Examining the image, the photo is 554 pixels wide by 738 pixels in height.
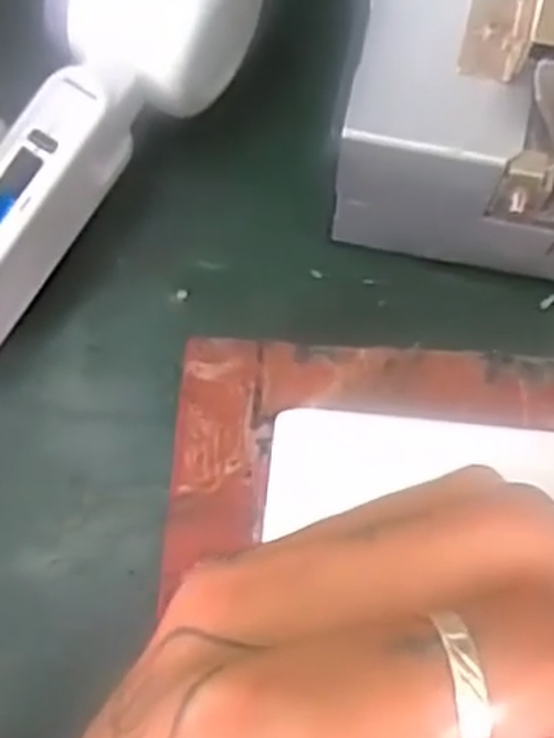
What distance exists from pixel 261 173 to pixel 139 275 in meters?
0.06

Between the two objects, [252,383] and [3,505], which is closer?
[252,383]

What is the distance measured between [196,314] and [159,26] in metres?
0.09

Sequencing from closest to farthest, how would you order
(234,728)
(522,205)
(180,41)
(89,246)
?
(234,728) < (522,205) < (180,41) < (89,246)

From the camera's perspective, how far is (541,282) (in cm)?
33.0

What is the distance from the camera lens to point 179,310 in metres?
0.33

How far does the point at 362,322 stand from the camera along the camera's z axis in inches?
13.00

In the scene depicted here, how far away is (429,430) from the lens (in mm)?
268

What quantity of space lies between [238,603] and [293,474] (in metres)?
0.12

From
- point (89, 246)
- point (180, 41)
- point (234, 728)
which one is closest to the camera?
point (234, 728)

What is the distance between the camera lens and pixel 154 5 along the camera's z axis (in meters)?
0.30

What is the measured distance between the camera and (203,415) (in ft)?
0.93

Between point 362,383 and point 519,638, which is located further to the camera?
point 362,383

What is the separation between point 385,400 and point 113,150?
5.05 inches

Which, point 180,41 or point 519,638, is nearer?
point 519,638

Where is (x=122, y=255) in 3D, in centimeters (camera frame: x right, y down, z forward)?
(-5.4, -4.0, 33.6)

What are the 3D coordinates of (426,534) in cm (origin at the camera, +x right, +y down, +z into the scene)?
(2.4, 2.7, 15.3)

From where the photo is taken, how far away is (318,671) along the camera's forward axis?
13.2 centimetres

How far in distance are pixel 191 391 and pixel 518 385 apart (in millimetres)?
97

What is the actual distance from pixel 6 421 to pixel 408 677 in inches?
9.17

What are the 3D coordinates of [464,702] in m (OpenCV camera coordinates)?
(0.026, 0.047, 0.130)

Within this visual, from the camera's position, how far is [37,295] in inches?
13.02

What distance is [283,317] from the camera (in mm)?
331
